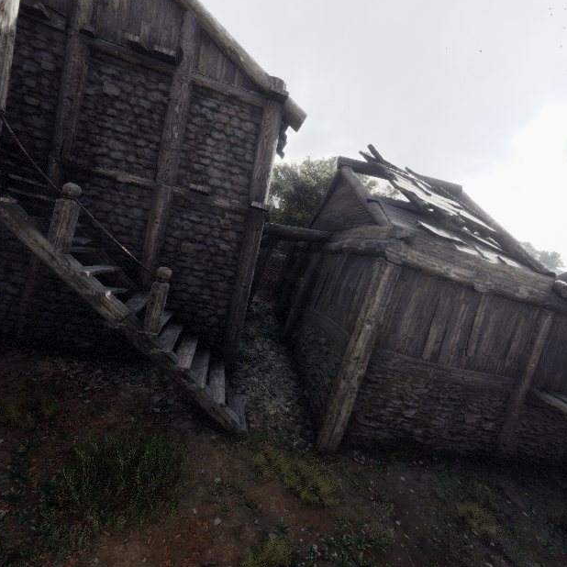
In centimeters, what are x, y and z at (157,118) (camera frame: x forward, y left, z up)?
(744, 321, 420)

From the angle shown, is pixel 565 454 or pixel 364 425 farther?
pixel 565 454

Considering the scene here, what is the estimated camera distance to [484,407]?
786 cm

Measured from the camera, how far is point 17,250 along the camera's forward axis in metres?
7.11

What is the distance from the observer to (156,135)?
7.47 metres

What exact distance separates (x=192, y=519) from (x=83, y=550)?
1.40 m

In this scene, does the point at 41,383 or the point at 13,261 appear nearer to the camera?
the point at 41,383

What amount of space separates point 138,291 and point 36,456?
149 inches

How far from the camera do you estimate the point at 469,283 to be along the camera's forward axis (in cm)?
730

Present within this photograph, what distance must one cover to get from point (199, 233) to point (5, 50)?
15.3 ft

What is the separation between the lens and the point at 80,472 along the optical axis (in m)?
4.50

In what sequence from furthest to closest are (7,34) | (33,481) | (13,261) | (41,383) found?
(13,261), (41,383), (7,34), (33,481)

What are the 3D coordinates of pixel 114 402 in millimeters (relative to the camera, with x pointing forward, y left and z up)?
(6505, 3738, -2616)

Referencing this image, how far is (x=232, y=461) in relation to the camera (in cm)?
588

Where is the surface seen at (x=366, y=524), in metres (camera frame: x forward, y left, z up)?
(5.29, -1.49, -4.30)

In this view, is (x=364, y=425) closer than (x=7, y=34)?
No

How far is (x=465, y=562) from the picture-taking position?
5.03m

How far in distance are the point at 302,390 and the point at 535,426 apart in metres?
6.58

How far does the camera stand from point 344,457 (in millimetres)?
6783

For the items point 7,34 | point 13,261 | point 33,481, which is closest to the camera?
point 33,481

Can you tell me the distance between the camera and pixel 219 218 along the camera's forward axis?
315 inches

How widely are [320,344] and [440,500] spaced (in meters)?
4.28

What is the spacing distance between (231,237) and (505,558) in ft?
28.8
